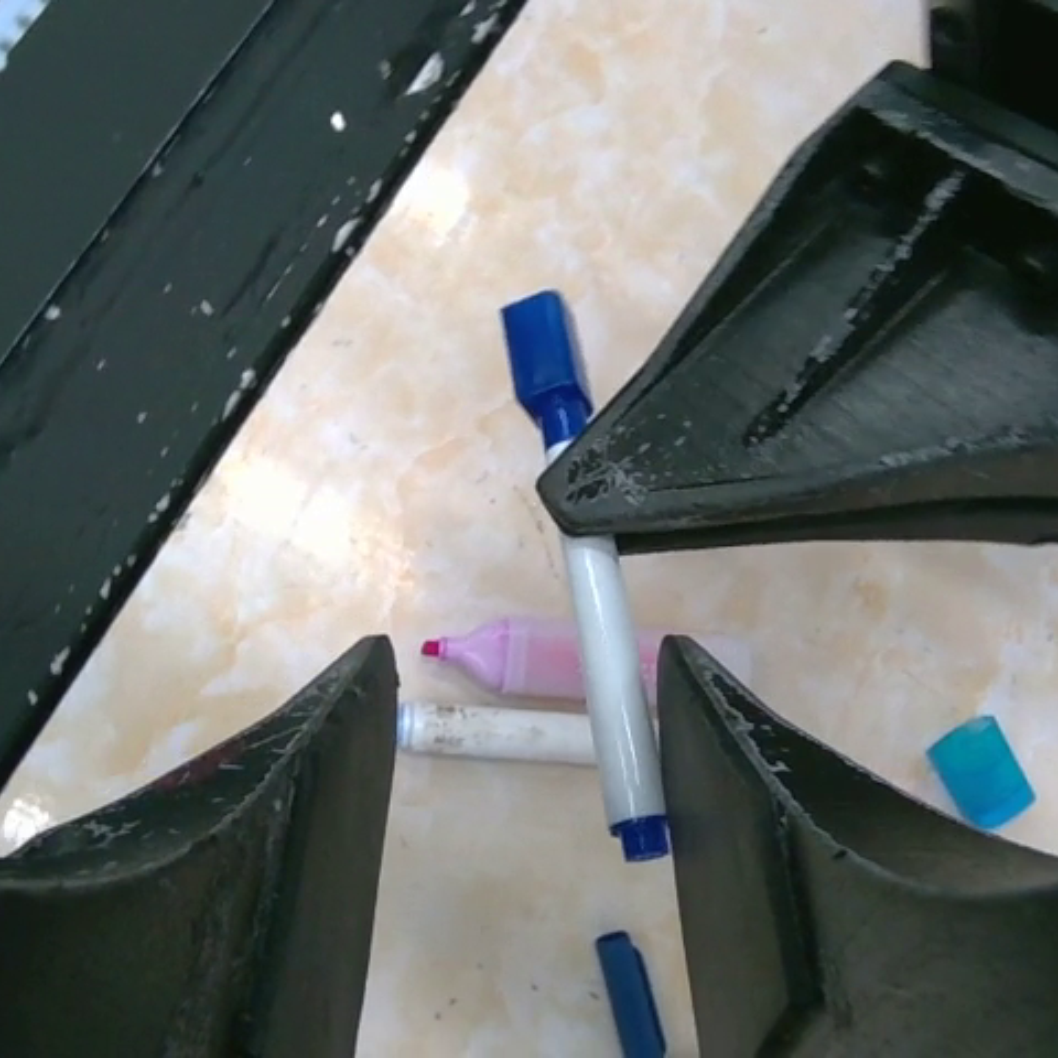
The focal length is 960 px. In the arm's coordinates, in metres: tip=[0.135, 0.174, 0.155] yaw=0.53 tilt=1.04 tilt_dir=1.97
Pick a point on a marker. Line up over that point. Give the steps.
Marker: pixel (541, 336)
Spot straight below the gripper: (426, 676)
Error right in the picture ≈ 0.007 m
Error up in the picture ≈ 0.061 m
Picture right, in the arm's axes = (cos(yaw), sin(yaw)) = (cos(0.53), sin(0.53)) = (0.863, 0.506)
Picture up, in the arm's axes = (-sin(yaw), cos(yaw)) = (-0.506, 0.863)
Move = error right × picture right + error up × picture up = 0.007 × (0.863, 0.506) + 0.061 × (-0.506, 0.863) = (-0.025, 0.056) m
Target = tip + move = (0.135, 0.174) + (-0.025, 0.056) = (0.110, 0.230) m
Length of the move = √((-0.025)² + 0.056²) = 0.061 m
Lined up before the move (within 0.02 m)? 0.061 ≥ 0.02, so no
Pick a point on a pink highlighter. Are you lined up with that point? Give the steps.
Pink highlighter: pixel (514, 651)
Spot straight below the gripper: (426, 676)
Error right in the picture ≈ 0.025 m
Error up in the picture ≈ 0.007 m
Picture right, in the arm's axes = (cos(yaw), sin(yaw)) = (cos(0.53), sin(0.53)) = (0.863, 0.506)
Picture up, in the arm's axes = (-sin(yaw), cos(yaw)) = (-0.506, 0.863)
Move = error right × picture right + error up × picture up = 0.025 × (0.863, 0.506) + 0.007 × (-0.506, 0.863) = (0.018, 0.019) m
Target = tip + move = (0.135, 0.174) + (0.018, 0.019) = (0.153, 0.193) m
Length of the move = √(0.018² + 0.019²) = 0.026 m
Lined up (within 0.02 m)? 0.026 ≥ 0.02, so no
